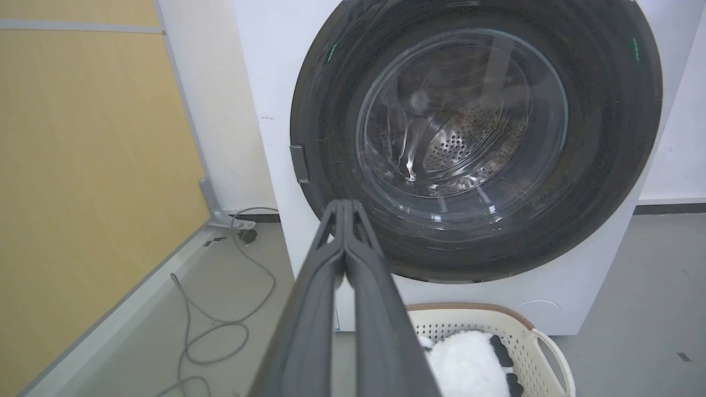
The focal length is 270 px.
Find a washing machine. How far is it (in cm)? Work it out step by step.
Location: (464, 112)
Edge pixels: (268, 167), (648, 167)
Span in the image = 648 - 268 = 380 px
Physical span ~ 54.6 cm
Depth = focal length * physical span / span in the image = 270 * 54.6 / 380 = 38.8 cm
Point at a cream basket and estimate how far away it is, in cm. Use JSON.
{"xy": [439, 318], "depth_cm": 54.3}
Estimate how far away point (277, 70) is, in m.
0.388
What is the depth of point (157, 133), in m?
0.882
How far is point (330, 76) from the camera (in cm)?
36.6
